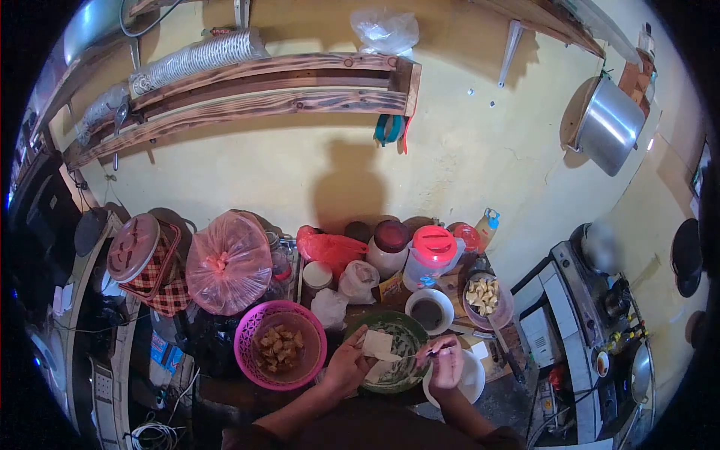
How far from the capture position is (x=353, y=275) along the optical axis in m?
0.64

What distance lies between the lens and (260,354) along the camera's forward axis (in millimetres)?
536

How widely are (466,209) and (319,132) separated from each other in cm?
58.8

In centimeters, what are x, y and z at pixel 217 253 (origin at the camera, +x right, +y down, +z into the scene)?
(-41.9, 9.7, 55.8)

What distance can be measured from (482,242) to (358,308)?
0.54 m

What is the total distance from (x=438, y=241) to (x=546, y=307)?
1.31 m

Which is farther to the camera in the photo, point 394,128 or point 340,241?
point 340,241

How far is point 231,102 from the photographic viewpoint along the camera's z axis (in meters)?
0.28

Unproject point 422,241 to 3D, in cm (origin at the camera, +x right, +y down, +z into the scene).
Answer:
(15.8, 6.1, 62.1)

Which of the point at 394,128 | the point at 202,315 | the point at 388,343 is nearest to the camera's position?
the point at 388,343

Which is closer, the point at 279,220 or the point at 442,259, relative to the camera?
the point at 442,259

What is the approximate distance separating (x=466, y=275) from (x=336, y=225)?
0.54m

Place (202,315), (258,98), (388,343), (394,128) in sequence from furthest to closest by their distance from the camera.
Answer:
(202,315) > (394,128) > (388,343) > (258,98)

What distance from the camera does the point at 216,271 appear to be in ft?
1.73

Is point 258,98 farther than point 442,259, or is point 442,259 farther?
point 442,259

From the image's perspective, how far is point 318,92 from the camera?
292 millimetres

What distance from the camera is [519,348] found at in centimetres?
62.5

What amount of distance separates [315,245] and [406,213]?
0.32 metres

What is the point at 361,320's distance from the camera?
662mm

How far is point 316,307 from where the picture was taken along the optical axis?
22.38 inches

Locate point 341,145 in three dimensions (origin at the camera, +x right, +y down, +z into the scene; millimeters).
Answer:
(-60, -192, 581)

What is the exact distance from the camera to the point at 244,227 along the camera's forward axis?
0.65m

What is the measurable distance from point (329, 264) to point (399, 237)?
0.725ft
